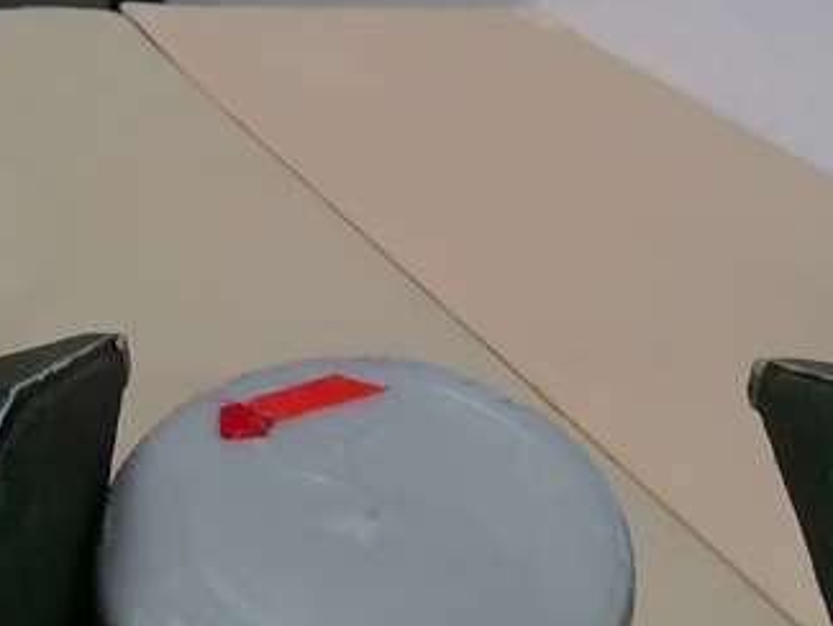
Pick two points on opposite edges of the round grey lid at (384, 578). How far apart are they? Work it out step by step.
Physical span ≈ 4.2 cm
Opposite edges: (105, 538), (628, 613)
Span in the image = √((628 − 105)² + (613 − 538)²) = 528 px
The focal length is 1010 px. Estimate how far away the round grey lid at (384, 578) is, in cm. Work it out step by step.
Distance = focal length × physical span ÷ span in the image = 1010 × 4.2 ÷ 528 = 8.0 cm
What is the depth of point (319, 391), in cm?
9.5
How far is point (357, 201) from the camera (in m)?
0.505
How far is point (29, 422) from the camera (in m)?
0.077
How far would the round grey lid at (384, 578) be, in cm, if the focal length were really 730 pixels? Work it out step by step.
Distance = focal length × physical span ÷ span in the image = 730 × 4.2 ÷ 528 = 5.8 cm
